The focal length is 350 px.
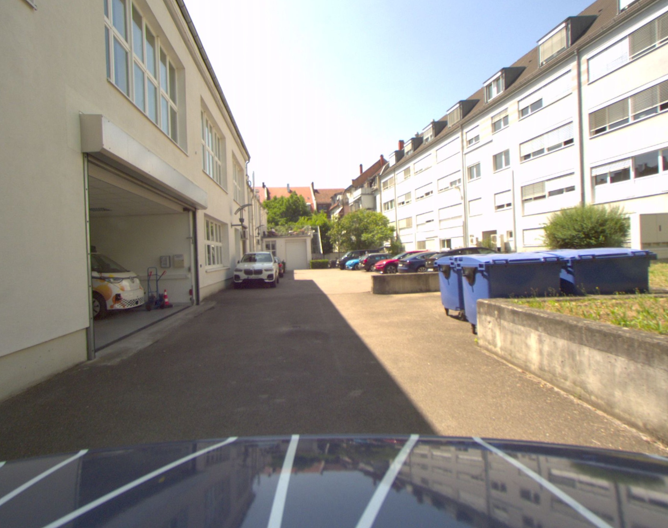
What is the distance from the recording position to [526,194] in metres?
26.5

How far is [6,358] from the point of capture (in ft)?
11.6

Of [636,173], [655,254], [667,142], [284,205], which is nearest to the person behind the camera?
[655,254]

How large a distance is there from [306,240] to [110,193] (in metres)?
35.0

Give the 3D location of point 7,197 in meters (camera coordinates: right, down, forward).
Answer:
(-3.72, -0.75, 3.60)

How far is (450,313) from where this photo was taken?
24.8 feet

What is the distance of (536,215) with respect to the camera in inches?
1009

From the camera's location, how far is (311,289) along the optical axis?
16.2 m

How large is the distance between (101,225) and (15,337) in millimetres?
8323

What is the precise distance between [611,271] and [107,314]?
401 inches

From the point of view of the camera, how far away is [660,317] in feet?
14.6

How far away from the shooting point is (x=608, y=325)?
4207mm

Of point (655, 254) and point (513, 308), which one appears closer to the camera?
point (513, 308)

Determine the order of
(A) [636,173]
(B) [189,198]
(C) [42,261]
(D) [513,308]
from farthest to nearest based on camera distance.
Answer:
(A) [636,173] > (B) [189,198] > (D) [513,308] > (C) [42,261]

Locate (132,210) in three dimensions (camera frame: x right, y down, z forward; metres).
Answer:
(-5.51, -1.44, 9.00)

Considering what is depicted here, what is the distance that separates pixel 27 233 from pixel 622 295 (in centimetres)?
809

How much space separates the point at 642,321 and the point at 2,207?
722 cm

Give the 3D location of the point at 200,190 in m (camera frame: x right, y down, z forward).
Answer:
(-4.74, -2.59, 11.86)

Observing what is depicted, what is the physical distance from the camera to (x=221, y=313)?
10.2m

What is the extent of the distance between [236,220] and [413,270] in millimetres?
10162

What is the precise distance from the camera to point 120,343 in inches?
265

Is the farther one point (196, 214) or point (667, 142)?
point (667, 142)
